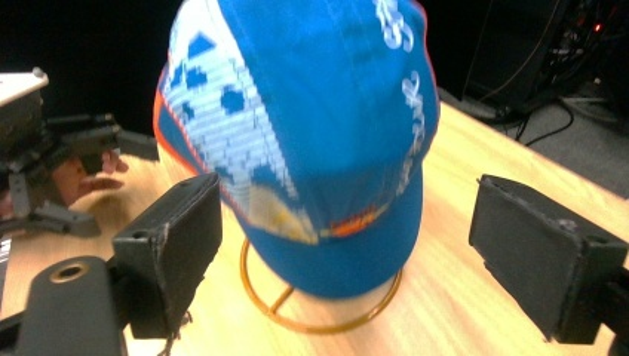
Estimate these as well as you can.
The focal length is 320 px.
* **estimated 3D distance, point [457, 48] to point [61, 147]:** 141 centimeters
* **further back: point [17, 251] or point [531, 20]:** Point [531, 20]
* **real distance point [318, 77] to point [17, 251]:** 39 centimeters
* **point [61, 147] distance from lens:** 29 centimeters
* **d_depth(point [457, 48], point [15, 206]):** 109 centimeters
